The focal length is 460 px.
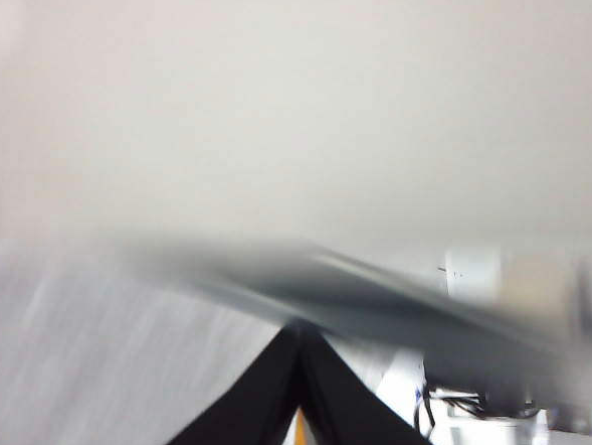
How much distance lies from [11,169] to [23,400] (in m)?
0.087

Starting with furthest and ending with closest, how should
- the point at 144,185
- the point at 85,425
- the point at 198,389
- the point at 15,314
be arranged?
the point at 198,389 > the point at 144,185 > the point at 85,425 > the point at 15,314

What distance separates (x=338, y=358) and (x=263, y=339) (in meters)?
0.215

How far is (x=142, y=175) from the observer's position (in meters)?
0.222

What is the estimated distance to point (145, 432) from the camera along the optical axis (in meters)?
0.222

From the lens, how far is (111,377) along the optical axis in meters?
0.206

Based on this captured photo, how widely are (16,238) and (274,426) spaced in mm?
136

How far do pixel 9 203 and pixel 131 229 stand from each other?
2.20 inches

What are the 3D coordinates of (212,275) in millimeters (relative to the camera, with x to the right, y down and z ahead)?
(-48, 30, 263)

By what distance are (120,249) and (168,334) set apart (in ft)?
0.174

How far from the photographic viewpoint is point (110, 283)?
20.5cm

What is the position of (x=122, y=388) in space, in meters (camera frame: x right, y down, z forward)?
(-0.080, 0.076, 0.211)

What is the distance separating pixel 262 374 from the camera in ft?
0.301

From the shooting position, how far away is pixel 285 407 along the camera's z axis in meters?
0.094

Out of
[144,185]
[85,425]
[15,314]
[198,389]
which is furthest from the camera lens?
[198,389]

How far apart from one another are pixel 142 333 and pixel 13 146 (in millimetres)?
100

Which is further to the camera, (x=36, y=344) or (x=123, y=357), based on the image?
(x=123, y=357)

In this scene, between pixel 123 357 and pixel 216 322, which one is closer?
pixel 123 357

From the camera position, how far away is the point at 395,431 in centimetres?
7.0

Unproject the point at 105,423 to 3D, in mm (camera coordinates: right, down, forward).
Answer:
(-84, 89, 203)

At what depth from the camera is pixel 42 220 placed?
0.590 feet

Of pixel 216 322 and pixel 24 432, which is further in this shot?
pixel 216 322

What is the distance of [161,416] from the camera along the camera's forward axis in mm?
230
